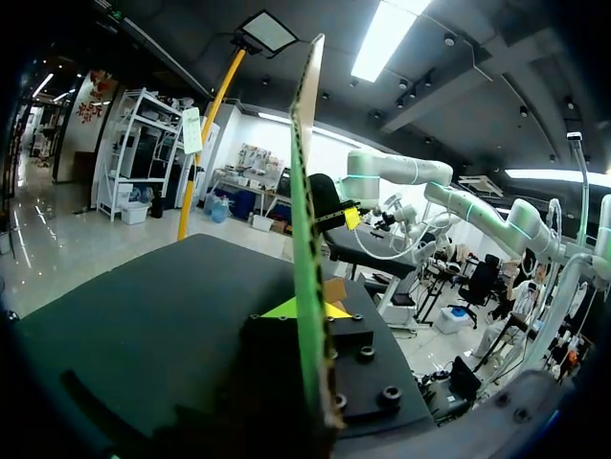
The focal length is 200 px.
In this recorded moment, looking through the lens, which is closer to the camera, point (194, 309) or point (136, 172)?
point (194, 309)

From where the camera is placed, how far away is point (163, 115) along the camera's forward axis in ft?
7.531

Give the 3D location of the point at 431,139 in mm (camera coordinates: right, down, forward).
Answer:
(3128, -2216, 3944)

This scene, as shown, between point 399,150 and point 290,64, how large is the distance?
318.6 cm

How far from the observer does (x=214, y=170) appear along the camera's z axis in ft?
14.160

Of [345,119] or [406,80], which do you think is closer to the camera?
[406,80]

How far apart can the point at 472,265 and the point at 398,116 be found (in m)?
4.617

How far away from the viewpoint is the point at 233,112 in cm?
413.8

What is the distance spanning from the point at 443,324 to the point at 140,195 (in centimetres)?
453.9

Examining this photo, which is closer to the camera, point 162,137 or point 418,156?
point 162,137

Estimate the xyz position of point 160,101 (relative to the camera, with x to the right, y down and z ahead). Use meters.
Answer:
(-2.150, -1.867, 1.938)

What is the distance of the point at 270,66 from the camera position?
10.381ft

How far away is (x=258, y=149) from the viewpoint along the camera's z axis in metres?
4.713

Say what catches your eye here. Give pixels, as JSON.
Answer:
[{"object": "panel", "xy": [304, 191]}]

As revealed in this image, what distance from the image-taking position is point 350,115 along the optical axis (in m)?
4.162

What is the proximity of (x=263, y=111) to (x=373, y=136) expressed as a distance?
2.746 m

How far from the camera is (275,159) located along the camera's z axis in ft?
15.514

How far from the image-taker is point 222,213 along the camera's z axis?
356.2 centimetres
